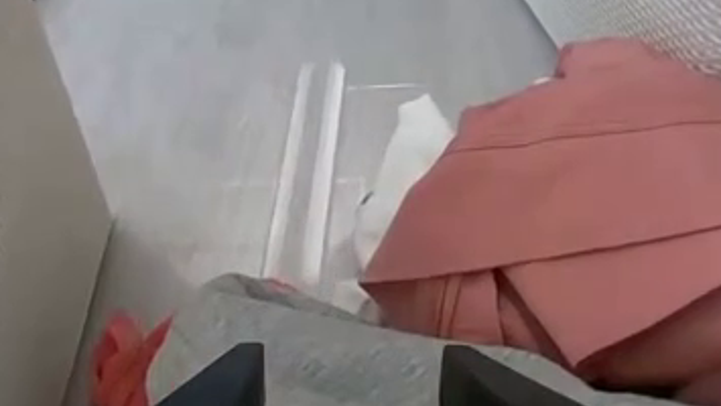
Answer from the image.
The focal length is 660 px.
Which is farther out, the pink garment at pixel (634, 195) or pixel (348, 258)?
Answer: pixel (348, 258)
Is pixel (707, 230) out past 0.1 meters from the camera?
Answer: yep
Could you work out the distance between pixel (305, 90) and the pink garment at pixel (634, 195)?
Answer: 0.256 meters
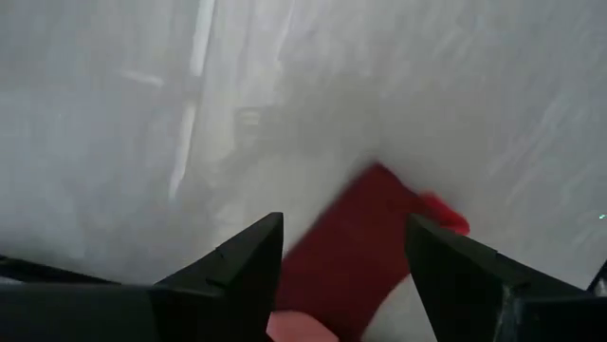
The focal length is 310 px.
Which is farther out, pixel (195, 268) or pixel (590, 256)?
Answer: pixel (590, 256)
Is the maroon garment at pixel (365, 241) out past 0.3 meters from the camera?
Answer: nope
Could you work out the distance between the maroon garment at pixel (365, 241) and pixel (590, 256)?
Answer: 0.163 meters
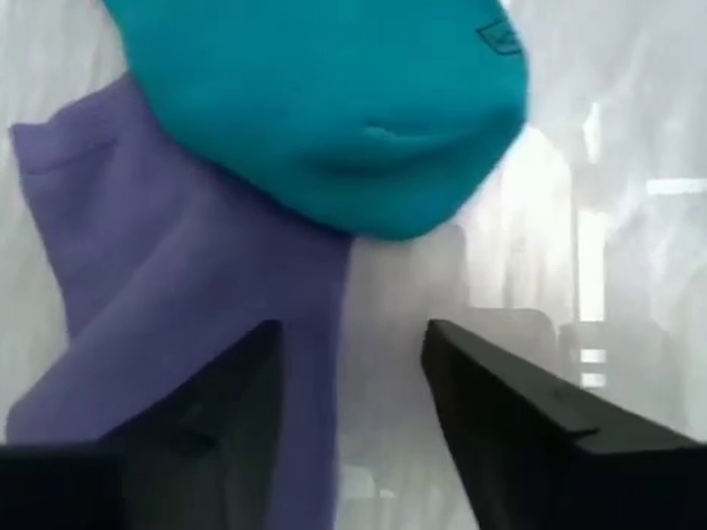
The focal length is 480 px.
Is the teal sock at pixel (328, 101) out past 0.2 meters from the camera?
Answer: nope
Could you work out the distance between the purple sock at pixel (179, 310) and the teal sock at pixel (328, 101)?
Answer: 0.056 meters
